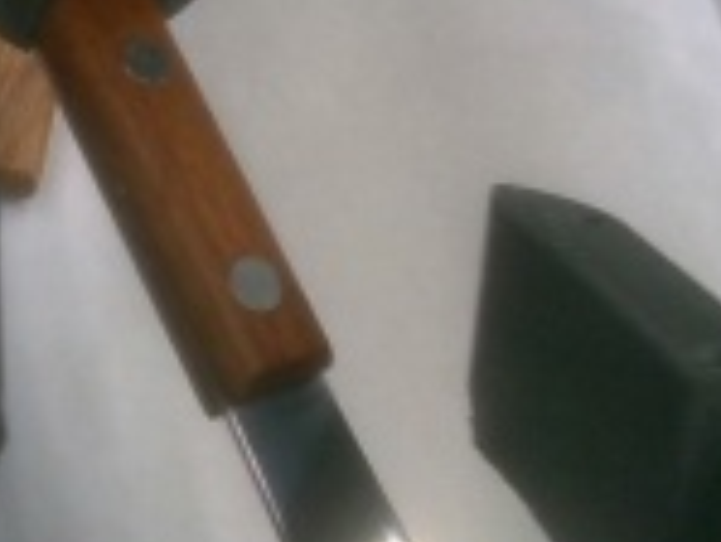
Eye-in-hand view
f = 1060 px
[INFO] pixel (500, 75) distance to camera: 21.7 centimetres
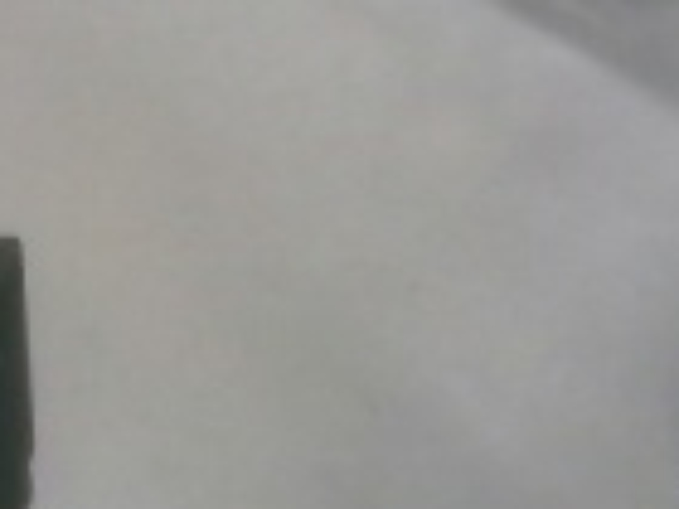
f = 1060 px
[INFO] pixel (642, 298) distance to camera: 18.7 centimetres
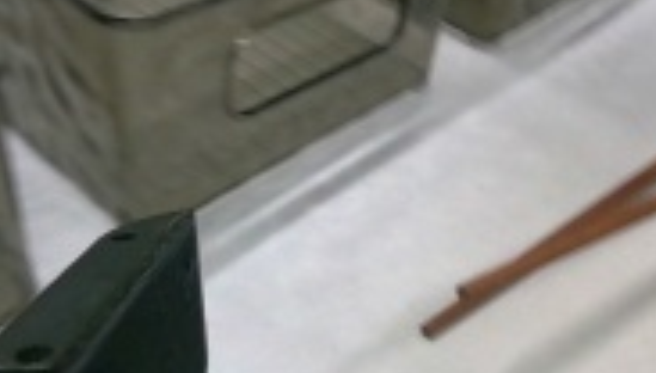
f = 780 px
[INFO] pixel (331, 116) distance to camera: 28.8 centimetres
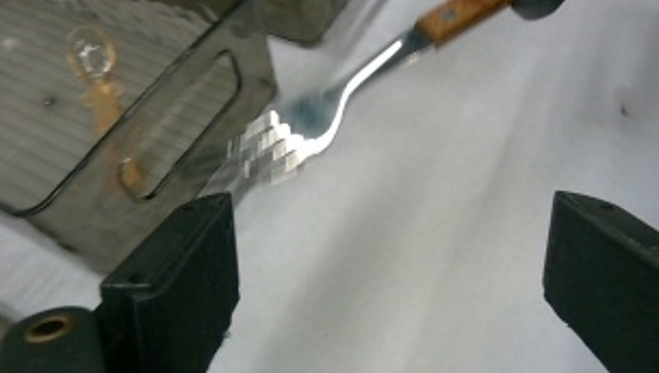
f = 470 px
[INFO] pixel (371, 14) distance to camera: 33.4 centimetres
